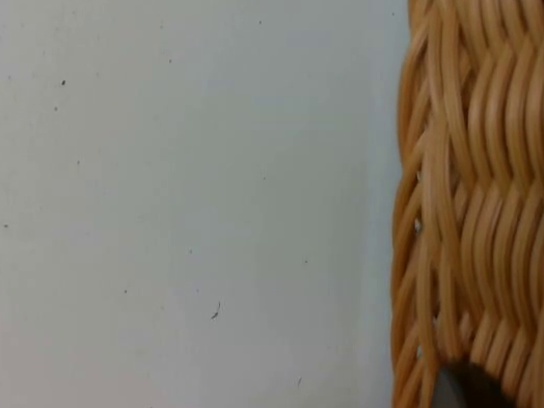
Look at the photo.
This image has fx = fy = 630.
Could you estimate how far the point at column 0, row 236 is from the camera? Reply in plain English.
Roughly 18.3 centimeters.
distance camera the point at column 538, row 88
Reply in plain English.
Its depth is about 12.1 centimeters.
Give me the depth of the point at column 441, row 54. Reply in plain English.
I'd say 14.5 centimeters.
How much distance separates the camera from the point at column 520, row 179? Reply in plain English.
About 12.6 centimeters from the camera.
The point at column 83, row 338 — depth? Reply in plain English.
The point at column 83, row 338 sits about 19.8 centimeters away.
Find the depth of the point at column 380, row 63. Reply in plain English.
About 25.6 centimeters.
